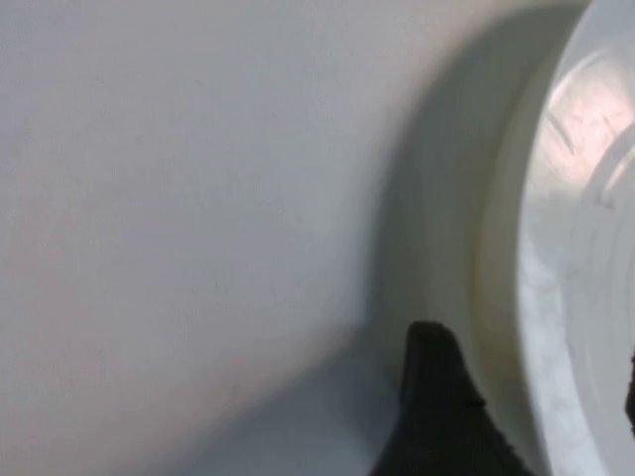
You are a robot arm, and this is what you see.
**Question:** Checking: how far is the spot at (70,193) from my camera right now?
[A] 5.1 cm
[B] 10.1 cm
**Answer:** B

**Question:** From this vantage point, how far off is the spot at (61,223)?
[A] 19.9 cm
[B] 78.5 cm
[C] 39.5 cm
[D] 10.0 cm
**Answer:** D

**Question:** How far back from the lens is the spot at (214,106)?
[A] 8.0 cm
[B] 11.2 cm
**Answer:** B

